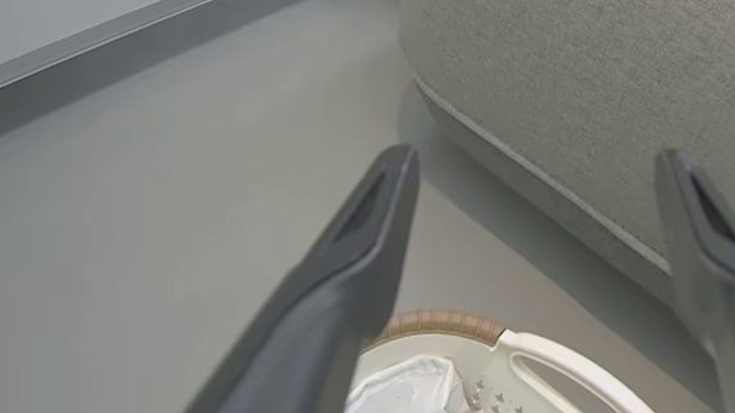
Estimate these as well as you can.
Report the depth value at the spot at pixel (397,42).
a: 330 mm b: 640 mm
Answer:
b: 640 mm
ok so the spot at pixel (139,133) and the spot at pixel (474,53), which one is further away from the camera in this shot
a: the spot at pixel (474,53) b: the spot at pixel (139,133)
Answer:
b: the spot at pixel (139,133)
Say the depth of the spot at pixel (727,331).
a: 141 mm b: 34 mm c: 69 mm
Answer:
c: 69 mm
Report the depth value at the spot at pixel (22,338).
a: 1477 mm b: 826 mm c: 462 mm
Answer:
c: 462 mm
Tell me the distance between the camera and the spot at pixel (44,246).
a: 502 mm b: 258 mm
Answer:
a: 502 mm
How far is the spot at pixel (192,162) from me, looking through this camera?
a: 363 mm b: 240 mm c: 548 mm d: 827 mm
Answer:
c: 548 mm
